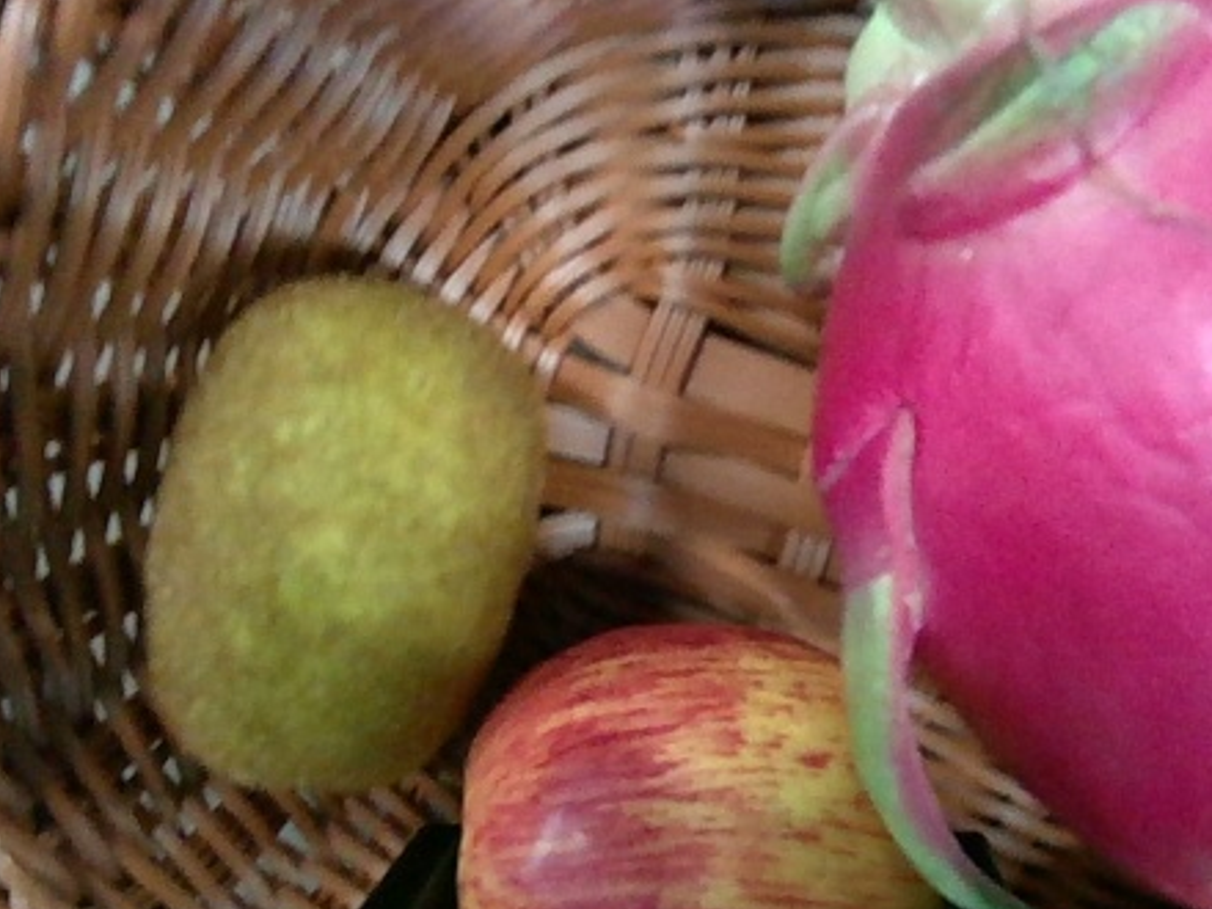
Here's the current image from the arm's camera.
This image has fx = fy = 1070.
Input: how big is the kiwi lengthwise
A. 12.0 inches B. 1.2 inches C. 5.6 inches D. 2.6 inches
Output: D
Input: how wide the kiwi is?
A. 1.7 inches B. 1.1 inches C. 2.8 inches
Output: A
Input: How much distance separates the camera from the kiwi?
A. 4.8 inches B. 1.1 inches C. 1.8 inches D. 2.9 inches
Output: A
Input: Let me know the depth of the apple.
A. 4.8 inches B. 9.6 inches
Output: A
